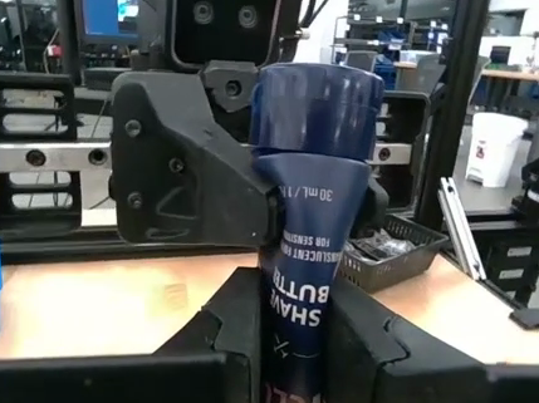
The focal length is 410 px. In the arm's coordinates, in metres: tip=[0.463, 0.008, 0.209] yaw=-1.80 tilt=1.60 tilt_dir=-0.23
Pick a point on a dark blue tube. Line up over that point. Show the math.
Dark blue tube: at (302, 276)
Where the gripper would land: below the picture
Gap right in the picture ≈ 0.002 m
Gap up in the picture ≈ -0.020 m, ignoring height (the point only appears above the landing spot because of the viewpoint)
Picture right, in the arm's axes = (cos(yaw), sin(yaw)) = (cos(-1.80), sin(-1.80)) = (-0.227, -0.974)
Picture up, in the arm's axes = (-sin(yaw), cos(yaw)) = (0.974, -0.227)
Move = gap right · picture right + gap up · picture up = 0.002 · (-0.227, -0.974) + (-0.020) · (0.974, -0.227) = (-0.020, 0.003) m
Goal = tip + move = (0.463, 0.008) + (-0.020, 0.003) = (0.443, 0.011) m
Distance to move = √((-0.020)² + 0.003²) = 0.02022 m
Already lined up (within 0.02 m)? 0.02022 ≥ 0.02, so no
